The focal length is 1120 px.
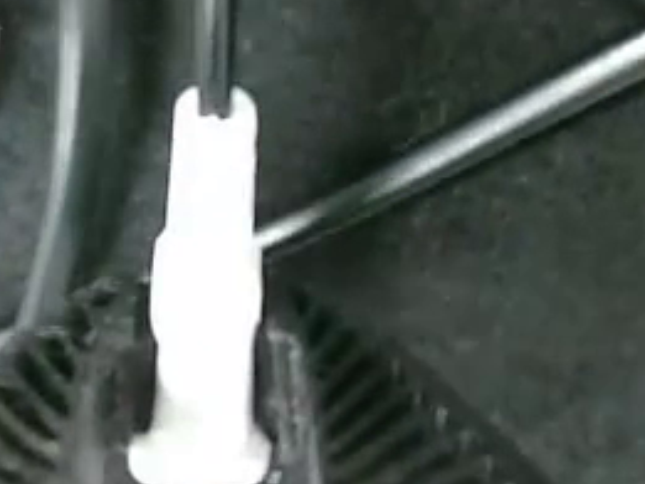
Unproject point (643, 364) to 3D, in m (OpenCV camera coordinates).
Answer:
(0.037, 0.014, 0.134)

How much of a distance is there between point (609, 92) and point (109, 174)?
0.056 metres

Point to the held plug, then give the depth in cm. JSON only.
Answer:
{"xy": [201, 290], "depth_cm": 11.4}

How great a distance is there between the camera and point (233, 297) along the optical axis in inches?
4.55

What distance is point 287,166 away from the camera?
0.126 meters

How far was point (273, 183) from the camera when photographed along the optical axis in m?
0.127

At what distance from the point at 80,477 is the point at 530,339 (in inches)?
2.26

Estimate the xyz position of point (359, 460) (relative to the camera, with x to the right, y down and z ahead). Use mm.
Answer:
(3, 20, 103)

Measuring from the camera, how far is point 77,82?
0.120 meters

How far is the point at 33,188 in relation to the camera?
5.10 inches

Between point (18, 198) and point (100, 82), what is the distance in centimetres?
1.8

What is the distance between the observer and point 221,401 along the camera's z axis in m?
0.119

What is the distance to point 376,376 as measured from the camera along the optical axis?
0.113 meters

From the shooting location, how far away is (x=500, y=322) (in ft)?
0.435
